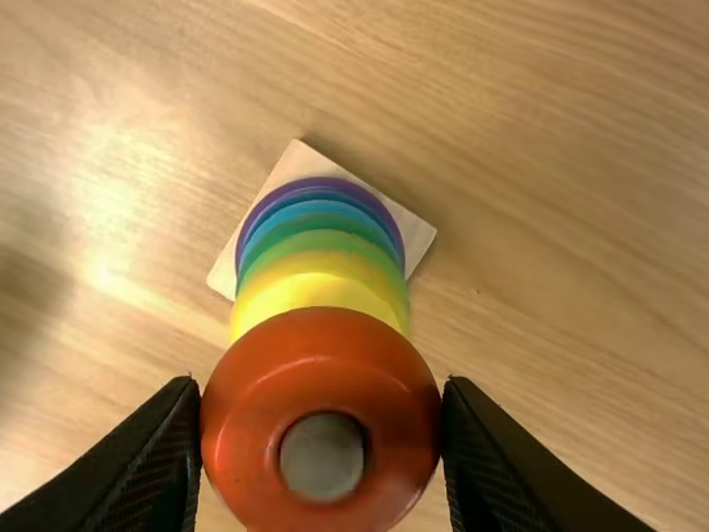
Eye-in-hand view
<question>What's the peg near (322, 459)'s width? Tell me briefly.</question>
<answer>Around 1.4 cm across.</answer>
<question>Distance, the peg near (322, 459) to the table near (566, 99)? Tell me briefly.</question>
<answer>About 23.5 cm.</answer>
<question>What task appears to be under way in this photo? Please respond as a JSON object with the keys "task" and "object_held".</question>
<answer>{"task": "placing a ring on, or removing it from, a stacking toy", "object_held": "orange-red ring"}</answer>
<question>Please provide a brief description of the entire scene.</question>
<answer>The photo looks down on a ring-stacking toy with a square, light-coloured base, resting on a wood-grain surface. Black ribbed gripper fingers are positioned on either side of a glossy orange-red ring, with the end of a post visible through its hole. Below it are yellow, green, blue and purple rings, and light reflects off the surface on the left.</answer>
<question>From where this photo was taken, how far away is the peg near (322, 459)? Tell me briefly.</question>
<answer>8.3 cm from the camera.</answer>
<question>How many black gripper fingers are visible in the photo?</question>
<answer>Two gripper fingers.</answer>
